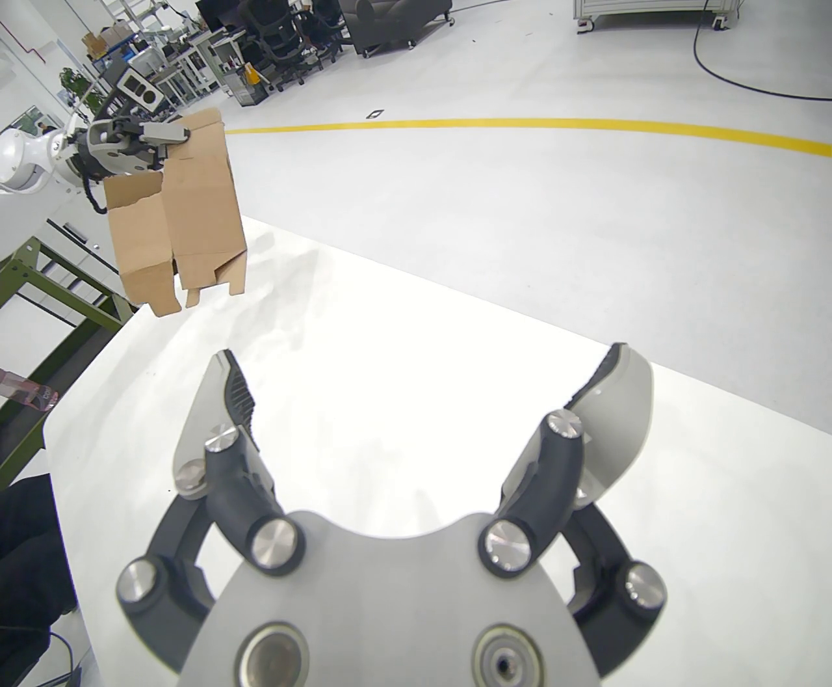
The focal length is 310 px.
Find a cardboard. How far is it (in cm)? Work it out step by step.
Pixel: (177, 215)
Edges: (109, 227), (237, 203)
Size in the image = sqrt((237 - 109)**2 + (227 - 203)**2) = 130 px
Actual size ~ 15.8 cm
Depth = focal length * actual size / size in the image = 310 * 15.8 / 130 = 37.7 cm
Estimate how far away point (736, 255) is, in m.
0.895
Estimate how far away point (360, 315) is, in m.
0.415
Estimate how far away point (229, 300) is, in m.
0.527
